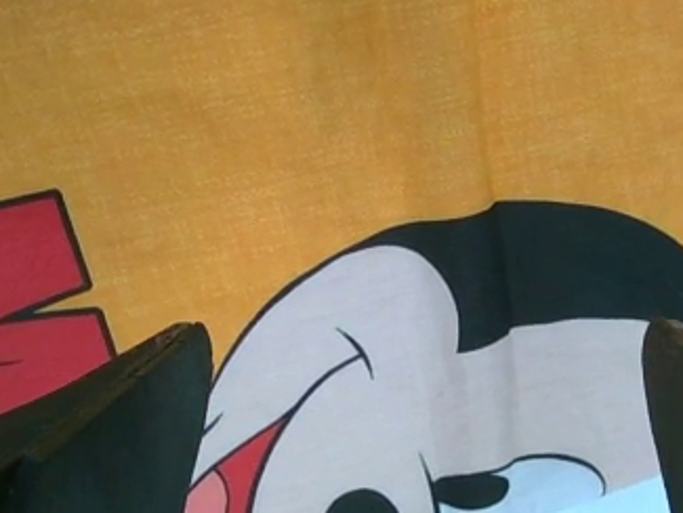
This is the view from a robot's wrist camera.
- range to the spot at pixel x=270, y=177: 270mm.
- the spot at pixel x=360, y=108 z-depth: 268mm.
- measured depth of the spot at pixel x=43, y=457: 91mm.
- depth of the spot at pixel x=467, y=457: 322mm.
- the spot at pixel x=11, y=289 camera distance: 267mm.
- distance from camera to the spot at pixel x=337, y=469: 315mm.
